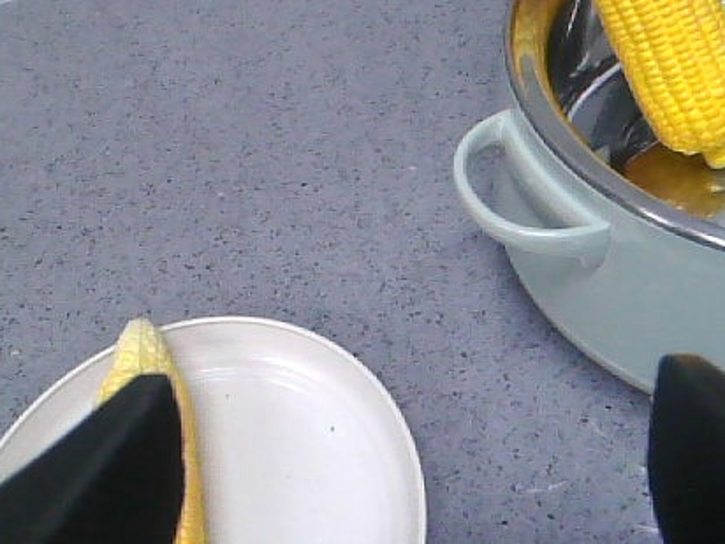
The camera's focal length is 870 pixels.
From the jaws, how far left or right is the cream plate?
Answer: Left by 0.046 m.
In the wrist camera image, does the gripper need to move up or down to point straight at the cream plate?
Answer: Down.
how far left-right is the corn @ [664, 14] relative to the hand
Answer: Right by 0.110 m.
In this picture, how far from the camera is the corn @ [664, 14]?
Answer: 0.374 m.
